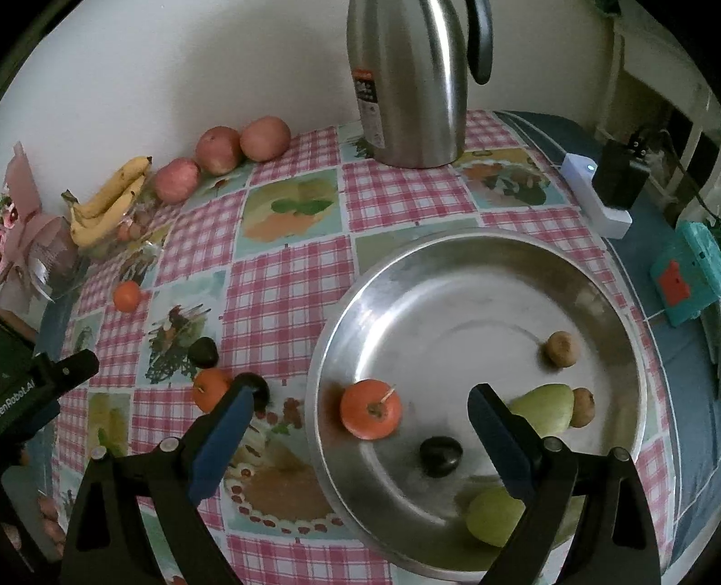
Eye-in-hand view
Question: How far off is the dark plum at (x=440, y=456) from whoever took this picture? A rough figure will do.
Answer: 0.13 m

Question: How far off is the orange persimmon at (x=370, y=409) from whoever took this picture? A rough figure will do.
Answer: 0.14 m

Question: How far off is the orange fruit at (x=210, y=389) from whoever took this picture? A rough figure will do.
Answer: 0.16 m

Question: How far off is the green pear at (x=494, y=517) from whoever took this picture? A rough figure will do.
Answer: 0.10 m

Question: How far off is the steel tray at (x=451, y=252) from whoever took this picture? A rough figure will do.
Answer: 0.19 m

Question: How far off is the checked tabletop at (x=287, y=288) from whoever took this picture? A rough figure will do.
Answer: 0.23 m

